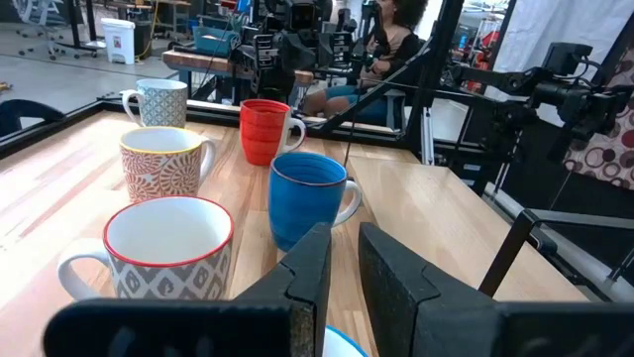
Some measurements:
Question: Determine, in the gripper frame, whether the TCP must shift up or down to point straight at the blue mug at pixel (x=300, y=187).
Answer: down

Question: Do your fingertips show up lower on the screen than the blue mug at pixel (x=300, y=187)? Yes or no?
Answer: yes

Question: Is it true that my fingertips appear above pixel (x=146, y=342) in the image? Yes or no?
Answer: yes

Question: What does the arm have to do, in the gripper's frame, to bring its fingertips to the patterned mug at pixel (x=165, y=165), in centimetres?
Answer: left by 17.3 centimetres, down by 4.4 centimetres, forward by 22.6 centimetres

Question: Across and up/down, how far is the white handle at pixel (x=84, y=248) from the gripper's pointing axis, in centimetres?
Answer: left by 16.6 centimetres, down by 5.9 centimetres

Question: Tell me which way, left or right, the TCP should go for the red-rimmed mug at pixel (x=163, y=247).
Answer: left

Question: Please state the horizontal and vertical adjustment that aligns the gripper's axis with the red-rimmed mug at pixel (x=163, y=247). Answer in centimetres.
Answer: left by 13.4 centimetres, down by 8.1 centimetres

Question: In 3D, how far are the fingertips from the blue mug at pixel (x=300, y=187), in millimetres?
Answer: 222 millimetres

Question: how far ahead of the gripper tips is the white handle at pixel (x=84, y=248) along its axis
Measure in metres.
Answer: 0.086 metres

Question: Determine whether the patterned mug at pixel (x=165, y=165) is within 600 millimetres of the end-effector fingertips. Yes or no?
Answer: yes

